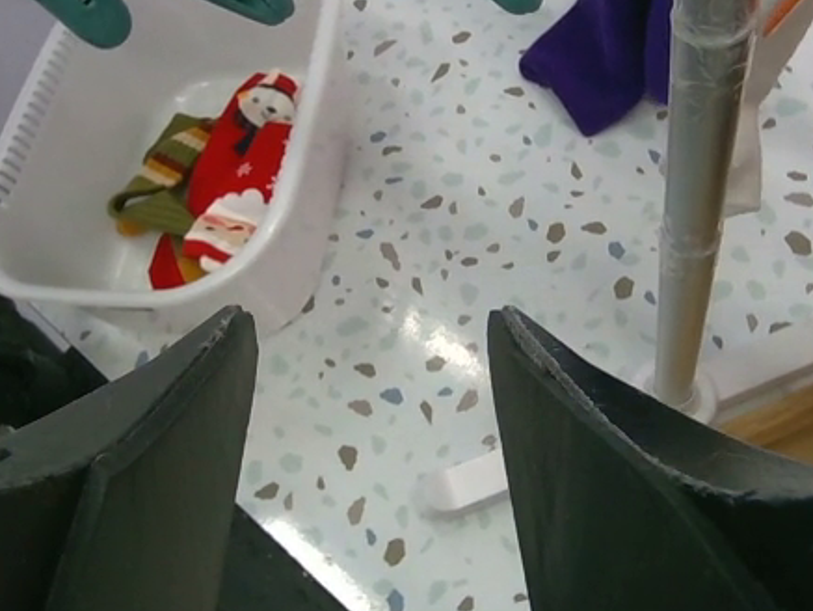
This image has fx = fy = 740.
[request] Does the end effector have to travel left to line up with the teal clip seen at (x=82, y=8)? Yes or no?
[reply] yes
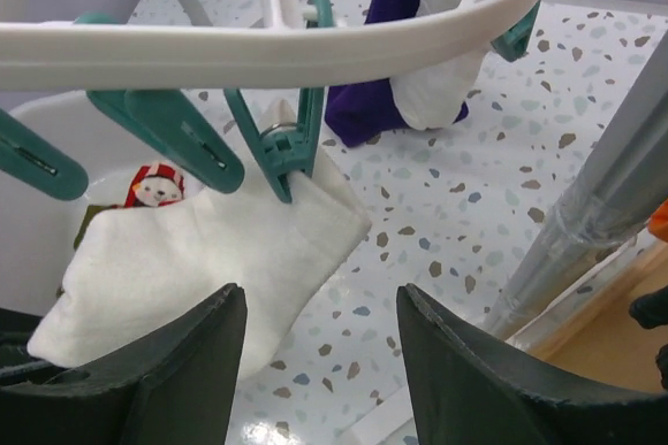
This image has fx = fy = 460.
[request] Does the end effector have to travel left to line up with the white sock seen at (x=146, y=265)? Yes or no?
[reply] yes
